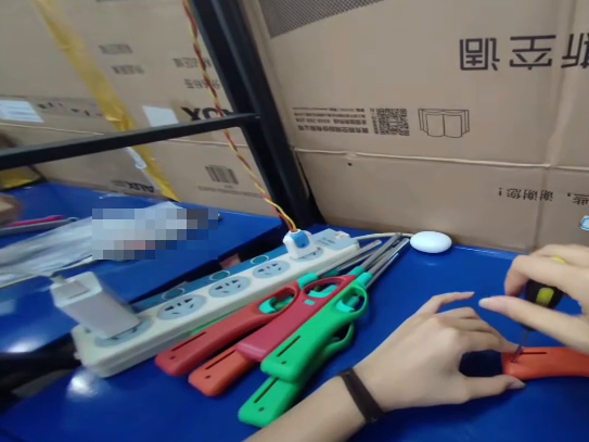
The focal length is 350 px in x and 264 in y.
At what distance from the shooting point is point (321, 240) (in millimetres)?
506

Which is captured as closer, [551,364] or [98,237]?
[551,364]

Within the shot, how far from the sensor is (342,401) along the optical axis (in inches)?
9.57

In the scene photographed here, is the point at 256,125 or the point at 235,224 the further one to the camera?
the point at 235,224

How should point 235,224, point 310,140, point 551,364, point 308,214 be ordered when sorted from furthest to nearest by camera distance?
1. point 235,224
2. point 308,214
3. point 310,140
4. point 551,364

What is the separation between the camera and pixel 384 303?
0.410 metres

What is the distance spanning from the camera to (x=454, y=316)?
26.6 centimetres

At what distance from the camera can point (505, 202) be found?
37.1 cm

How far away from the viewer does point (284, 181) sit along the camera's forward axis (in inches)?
22.68

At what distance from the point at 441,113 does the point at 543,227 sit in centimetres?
22.2

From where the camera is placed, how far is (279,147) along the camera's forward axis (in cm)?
54.7

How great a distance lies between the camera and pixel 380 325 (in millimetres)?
380

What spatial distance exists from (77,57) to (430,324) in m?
0.744

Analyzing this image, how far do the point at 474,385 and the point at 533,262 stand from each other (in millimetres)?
148

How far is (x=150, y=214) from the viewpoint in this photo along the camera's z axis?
31.40 inches

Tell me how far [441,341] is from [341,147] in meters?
0.354

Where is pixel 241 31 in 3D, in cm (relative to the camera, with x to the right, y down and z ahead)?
(-5.4, -28.6, 45.9)

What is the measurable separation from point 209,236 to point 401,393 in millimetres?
493

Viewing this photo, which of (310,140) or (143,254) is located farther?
(143,254)

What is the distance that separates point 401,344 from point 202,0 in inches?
19.81

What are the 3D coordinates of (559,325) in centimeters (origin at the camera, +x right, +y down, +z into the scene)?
(13.4, 7.7, 15.1)

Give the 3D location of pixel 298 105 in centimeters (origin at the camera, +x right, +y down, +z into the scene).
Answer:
(0.6, -19.6, 48.5)

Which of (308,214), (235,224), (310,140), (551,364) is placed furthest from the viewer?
(235,224)
